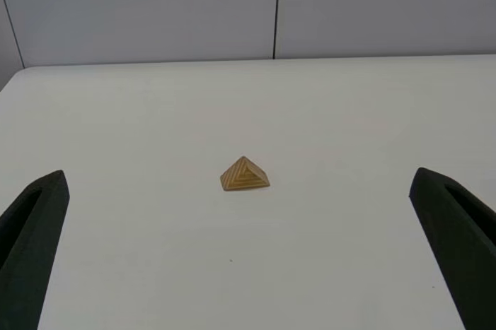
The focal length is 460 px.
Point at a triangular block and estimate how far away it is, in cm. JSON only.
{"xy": [245, 177], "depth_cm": 45.9}
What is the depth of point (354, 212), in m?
0.432
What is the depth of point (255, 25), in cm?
68.1
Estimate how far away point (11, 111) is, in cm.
60.1
